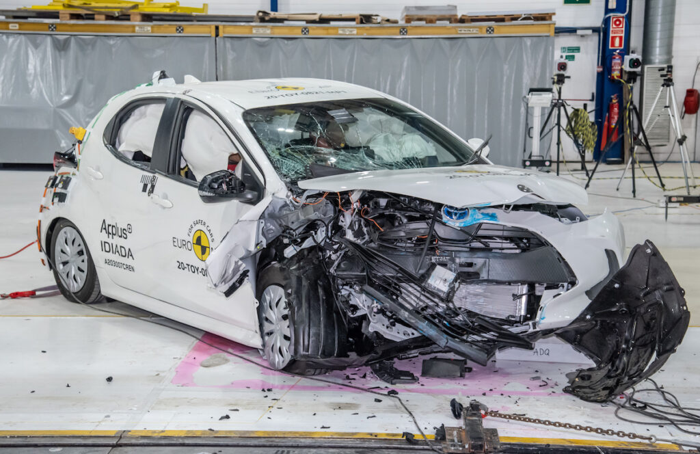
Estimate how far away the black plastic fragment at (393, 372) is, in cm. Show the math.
Endpoints: (373, 363), (411, 383)
Real span ≈ 23.0 cm
Span in the image = sqrt((411 - 373)^2 + (383 - 363)^2) = 43 px
Focal length ≈ 750 px
Depth = focal length * real span / span in the image = 750 * 23.0 / 43 = 401.2 cm
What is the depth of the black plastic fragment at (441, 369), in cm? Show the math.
Endpoints: (421, 369), (466, 371)
Real span ≈ 24.5 cm
Span in the image = sqrt((466 - 421)^2 + (371 - 369)^2) = 45 px
Depth = focal length * real span / span in the image = 750 * 24.5 / 45 = 408.3 cm
